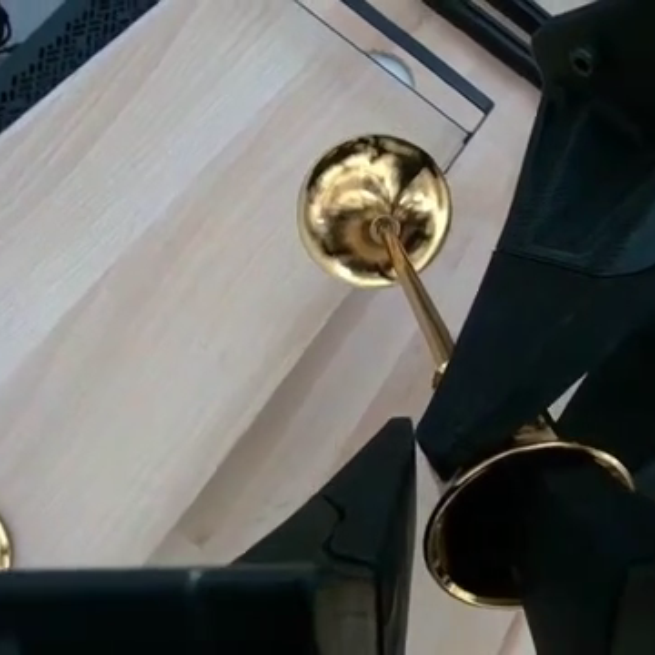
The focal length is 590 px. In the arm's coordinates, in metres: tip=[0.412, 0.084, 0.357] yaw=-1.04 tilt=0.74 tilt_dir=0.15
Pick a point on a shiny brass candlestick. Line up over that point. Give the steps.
Shiny brass candlestick: at (377, 197)
Spot straight below the gripper: (450, 436)
Error right in the image ≈ -0.005 m
Error up in the image ≈ 0.070 m
Image right, in the arm's axes = (cos(yaw), sin(yaw)) = (cos(-1.04), sin(-1.04)) = (0.506, -0.862)
Image up, in the arm's axes = (-sin(yaw), cos(yaw)) = (0.862, 0.506)
Move = error right * image right + error up * image up = -0.005 * (0.506, -0.862) + 0.070 * (0.862, 0.506) = (0.058, 0.040) m
New position = tip + move = (0.412, 0.084) + (0.058, 0.040) = (0.470, 0.124) m
Distance to move = sqrt(0.058^2 + 0.040^2) = 0.070 m
Already lined up (within 0.02 m)? 0.070 >= 0.02, so no
